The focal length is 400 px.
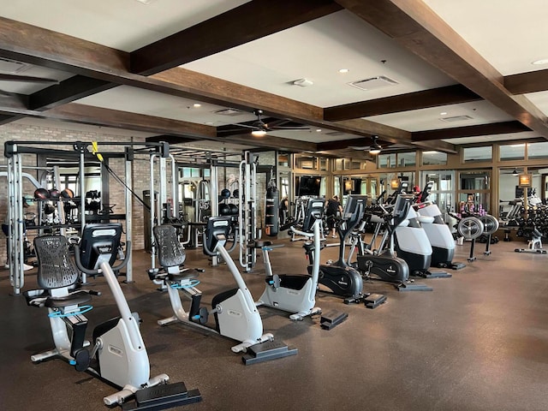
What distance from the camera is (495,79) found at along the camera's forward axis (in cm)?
492

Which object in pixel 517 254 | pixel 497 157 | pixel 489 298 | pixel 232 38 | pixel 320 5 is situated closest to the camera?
pixel 320 5

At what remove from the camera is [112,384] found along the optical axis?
2943mm

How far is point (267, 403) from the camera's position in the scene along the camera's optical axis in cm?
270

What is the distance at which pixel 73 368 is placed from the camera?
3254 mm

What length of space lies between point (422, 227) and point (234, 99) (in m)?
4.39

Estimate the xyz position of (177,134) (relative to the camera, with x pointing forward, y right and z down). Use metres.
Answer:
(8.81, -2.11, -1.54)

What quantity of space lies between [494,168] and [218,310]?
10.6m

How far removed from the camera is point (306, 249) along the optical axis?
16.3ft

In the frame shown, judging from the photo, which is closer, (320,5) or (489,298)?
(320,5)

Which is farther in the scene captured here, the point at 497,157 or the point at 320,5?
the point at 497,157

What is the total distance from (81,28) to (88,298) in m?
2.40

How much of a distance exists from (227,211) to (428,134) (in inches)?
214

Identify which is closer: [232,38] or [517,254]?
[232,38]

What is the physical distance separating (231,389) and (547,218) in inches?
391

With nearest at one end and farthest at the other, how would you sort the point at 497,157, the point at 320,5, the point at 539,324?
1. the point at 320,5
2. the point at 539,324
3. the point at 497,157

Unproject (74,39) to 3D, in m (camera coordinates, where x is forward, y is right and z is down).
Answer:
(3.85, -1.91, -1.58)

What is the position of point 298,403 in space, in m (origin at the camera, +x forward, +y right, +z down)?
(2.70, 0.16, 1.33)

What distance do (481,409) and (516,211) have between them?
10029mm

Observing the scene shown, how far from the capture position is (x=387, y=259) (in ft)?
20.1

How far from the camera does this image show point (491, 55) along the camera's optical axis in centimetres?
447

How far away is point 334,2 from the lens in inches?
109

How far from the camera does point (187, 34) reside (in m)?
3.74
